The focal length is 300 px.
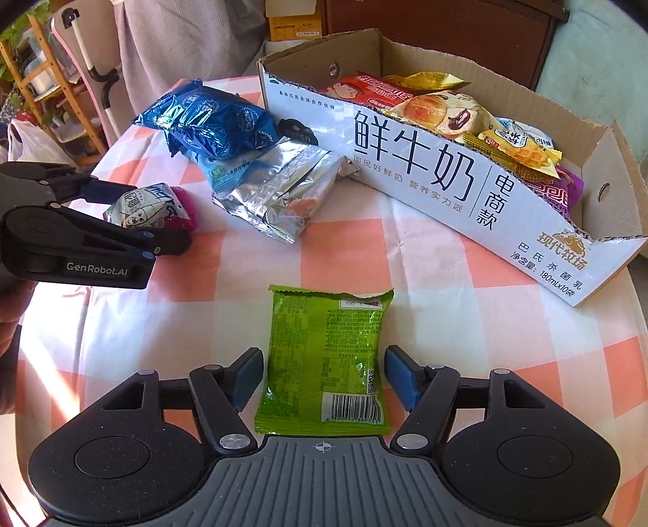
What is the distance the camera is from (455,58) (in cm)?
23.6

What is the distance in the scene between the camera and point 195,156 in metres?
0.23

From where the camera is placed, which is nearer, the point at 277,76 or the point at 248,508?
the point at 248,508

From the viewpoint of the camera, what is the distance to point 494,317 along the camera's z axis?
0.544 ft

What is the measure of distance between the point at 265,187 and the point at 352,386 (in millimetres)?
128

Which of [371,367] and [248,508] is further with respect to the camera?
[371,367]

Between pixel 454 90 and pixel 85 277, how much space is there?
0.33 meters

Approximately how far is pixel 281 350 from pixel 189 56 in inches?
27.68

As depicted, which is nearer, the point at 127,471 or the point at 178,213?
the point at 127,471

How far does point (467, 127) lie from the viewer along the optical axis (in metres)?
0.17

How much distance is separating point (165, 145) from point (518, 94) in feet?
1.23

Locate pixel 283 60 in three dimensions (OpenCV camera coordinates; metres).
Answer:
(-0.033, -0.173, 0.191)

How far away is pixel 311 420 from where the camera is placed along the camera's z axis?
0.408 ft

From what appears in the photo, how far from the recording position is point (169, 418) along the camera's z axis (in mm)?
136

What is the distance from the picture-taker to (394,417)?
5.05 inches

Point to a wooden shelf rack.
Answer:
(36, 73)

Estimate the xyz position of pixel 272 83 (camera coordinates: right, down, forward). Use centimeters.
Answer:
(-3.8, -14.5, 18.7)

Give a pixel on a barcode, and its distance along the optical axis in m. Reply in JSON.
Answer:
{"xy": [356, 408], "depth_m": 0.125}

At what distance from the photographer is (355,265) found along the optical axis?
187mm
